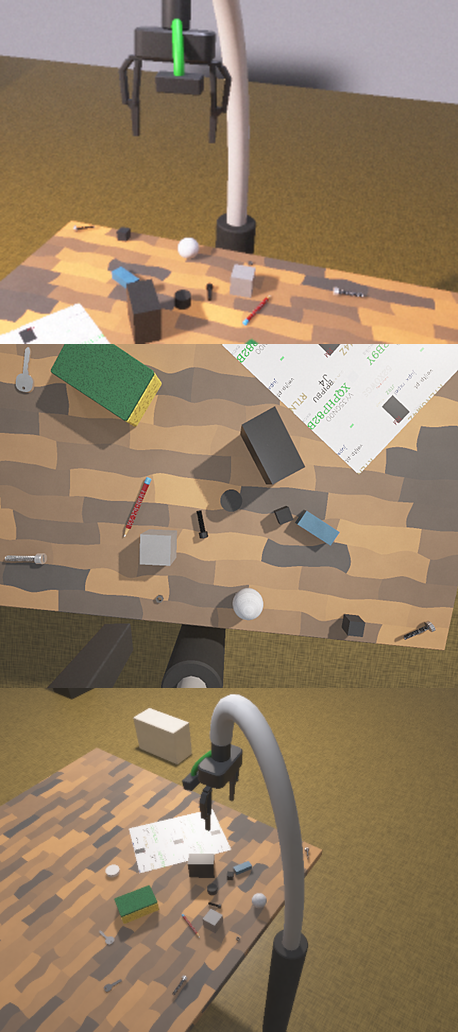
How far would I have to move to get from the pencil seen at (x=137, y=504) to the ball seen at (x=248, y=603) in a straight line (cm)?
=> ~19.9 centimeters
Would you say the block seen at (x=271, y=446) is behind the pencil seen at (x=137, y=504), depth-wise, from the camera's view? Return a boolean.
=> false
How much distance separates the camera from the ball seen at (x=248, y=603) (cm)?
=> ~35.7 centimeters
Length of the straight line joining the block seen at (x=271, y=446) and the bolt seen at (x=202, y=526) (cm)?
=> ~14.2 centimeters
